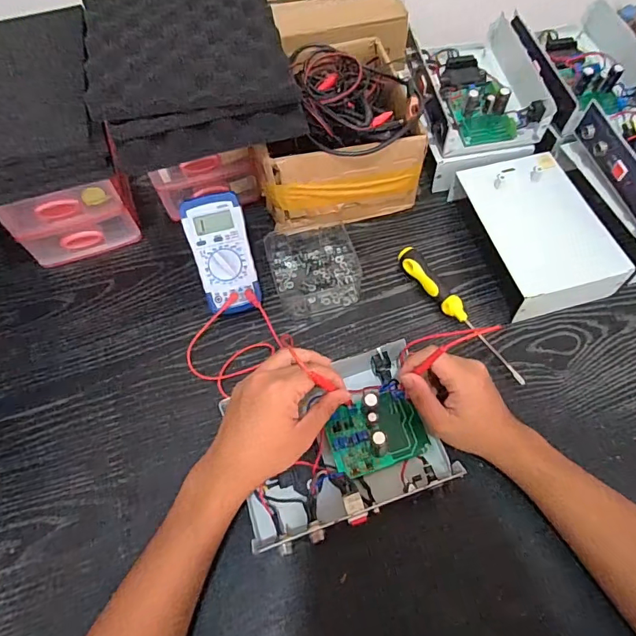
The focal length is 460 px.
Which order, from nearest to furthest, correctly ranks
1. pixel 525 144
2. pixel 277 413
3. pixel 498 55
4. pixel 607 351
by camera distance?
pixel 277 413 → pixel 607 351 → pixel 525 144 → pixel 498 55

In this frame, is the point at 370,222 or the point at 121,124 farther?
the point at 370,222

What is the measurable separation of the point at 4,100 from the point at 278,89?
0.912ft

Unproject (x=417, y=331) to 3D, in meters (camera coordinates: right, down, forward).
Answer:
(0.124, 0.016, 0.563)

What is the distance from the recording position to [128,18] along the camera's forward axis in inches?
20.34

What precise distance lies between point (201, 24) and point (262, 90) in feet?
0.380

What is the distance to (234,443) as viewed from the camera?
1.330ft

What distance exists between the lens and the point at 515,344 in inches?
21.53

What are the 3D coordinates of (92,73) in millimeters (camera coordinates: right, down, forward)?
(-231, -255, 482)

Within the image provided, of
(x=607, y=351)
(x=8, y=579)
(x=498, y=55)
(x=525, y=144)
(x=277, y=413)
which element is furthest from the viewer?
(x=498, y=55)

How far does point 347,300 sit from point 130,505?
1.057 ft

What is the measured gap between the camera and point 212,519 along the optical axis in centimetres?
38.9

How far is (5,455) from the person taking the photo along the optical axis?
1.682 feet

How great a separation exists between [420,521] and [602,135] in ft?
1.648

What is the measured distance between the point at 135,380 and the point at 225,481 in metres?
0.222

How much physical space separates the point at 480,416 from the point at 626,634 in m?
0.221

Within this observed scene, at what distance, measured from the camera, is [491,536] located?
44.3cm

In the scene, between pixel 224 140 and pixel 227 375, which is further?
pixel 227 375

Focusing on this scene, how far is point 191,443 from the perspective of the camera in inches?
20.40

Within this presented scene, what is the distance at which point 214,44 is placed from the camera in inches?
19.28

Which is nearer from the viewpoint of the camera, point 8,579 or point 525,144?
point 8,579

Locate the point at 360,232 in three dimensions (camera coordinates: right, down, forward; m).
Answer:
(0.062, -0.122, 0.643)

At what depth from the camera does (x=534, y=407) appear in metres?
0.509
